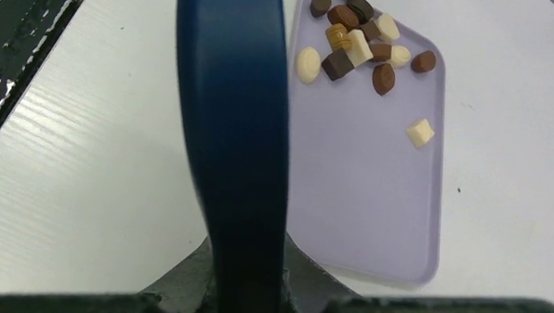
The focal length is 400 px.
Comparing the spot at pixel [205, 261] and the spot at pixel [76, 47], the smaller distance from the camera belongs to the spot at pixel [205, 261].
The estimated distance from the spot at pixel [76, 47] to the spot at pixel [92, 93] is 3.9 centimetres.
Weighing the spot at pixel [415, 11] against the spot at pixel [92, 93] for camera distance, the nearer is the spot at pixel [92, 93].
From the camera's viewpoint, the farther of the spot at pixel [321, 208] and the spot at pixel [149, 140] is the spot at pixel [321, 208].
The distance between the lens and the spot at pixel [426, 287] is 44.5 centimetres.
